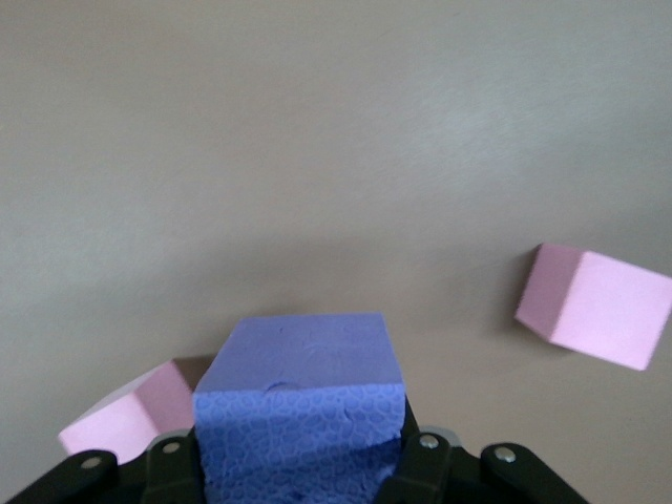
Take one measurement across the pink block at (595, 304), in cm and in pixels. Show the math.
Real span ≈ 6.2 cm
Edges: (580, 352), (611, 257)
Apparent span = √((611 - 580)² + (352 - 257)²) = 100 px
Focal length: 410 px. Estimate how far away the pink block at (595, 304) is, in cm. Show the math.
Distance from the camera = focal length × real span / apparent span = 410 × 6.2 / 100 = 25.4 cm
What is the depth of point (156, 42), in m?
0.296
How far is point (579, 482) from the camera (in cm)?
32.5
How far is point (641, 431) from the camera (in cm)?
31.8
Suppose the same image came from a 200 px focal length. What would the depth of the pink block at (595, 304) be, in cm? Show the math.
Distance from the camera = focal length × real span / apparent span = 200 × 6.2 / 100 = 12.4 cm
